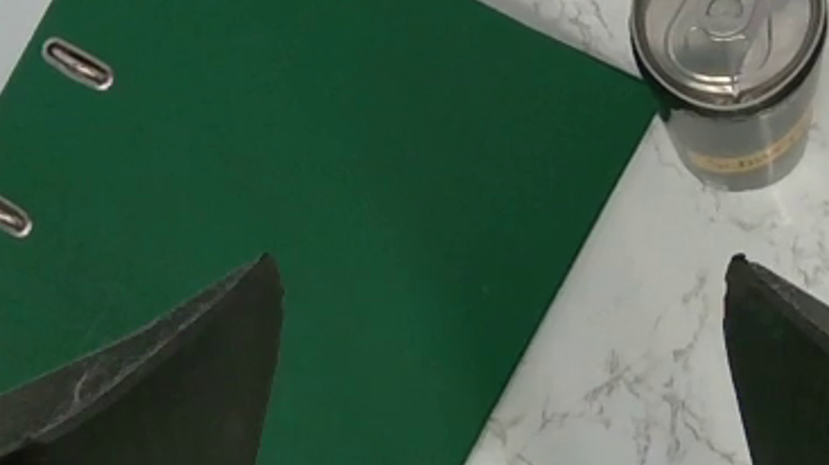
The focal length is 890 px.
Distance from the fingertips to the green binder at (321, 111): 27.9 cm.
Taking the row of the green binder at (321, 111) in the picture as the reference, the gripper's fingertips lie below it.
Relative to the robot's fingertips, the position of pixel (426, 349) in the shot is lower.
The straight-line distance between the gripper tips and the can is 13.4 cm.
